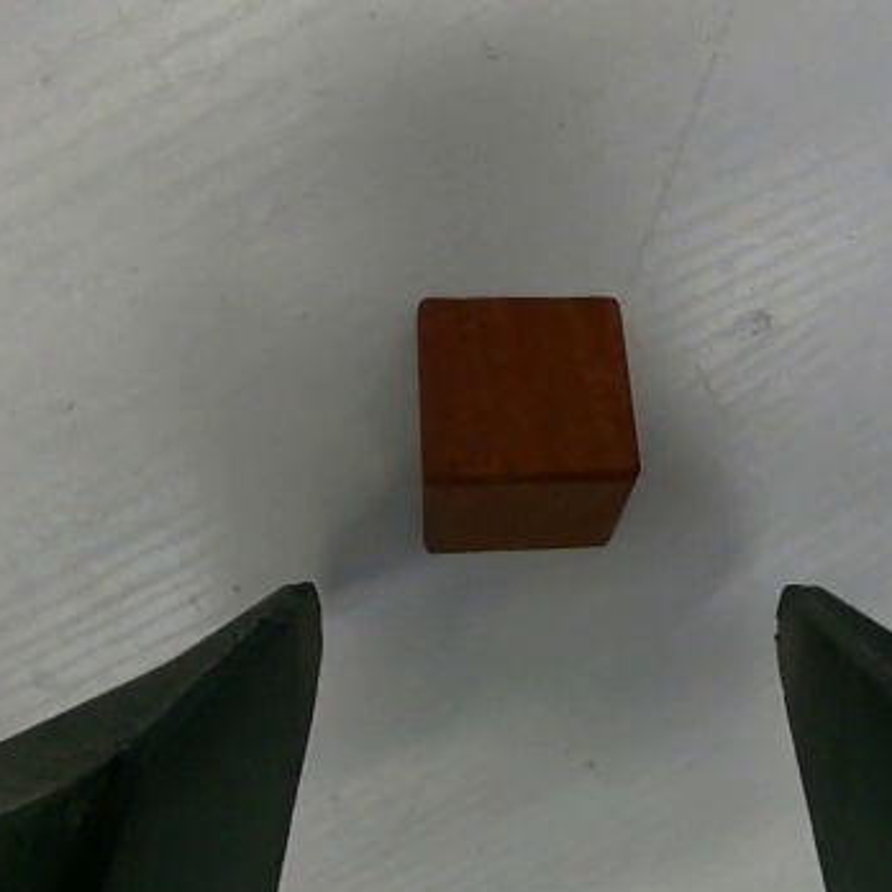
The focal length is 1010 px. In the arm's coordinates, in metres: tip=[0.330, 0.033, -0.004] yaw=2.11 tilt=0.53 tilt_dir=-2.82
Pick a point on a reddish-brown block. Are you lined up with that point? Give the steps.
Reddish-brown block: at (524, 375)
Where the gripper would land: (554, 566)
Gap right in the image ~ -0.006 m
Gap up in the image ~ 0.035 m
Image right, in the arm's axes = (cos(yaw), sin(yaw)) = (cos(2.11), sin(2.11)) = (-0.513, 0.858)
Image up, in the arm's axes = (-sin(yaw), cos(yaw)) = (-0.858, -0.513)
Move = gap right * image right + gap up * image up = -0.006 * (-0.513, 0.858) + 0.035 * (-0.858, -0.513) = (-0.027, -0.023) m
Target = tip + move = (0.330, 0.033) + (-0.027, -0.023) = (0.303, 0.010) m
Length of the move = sqrt((-0.027)**2 + (-0.023)**2) = 0.035 m
Lined up (within 0.02 m)? 0.035 >= 0.02, so no
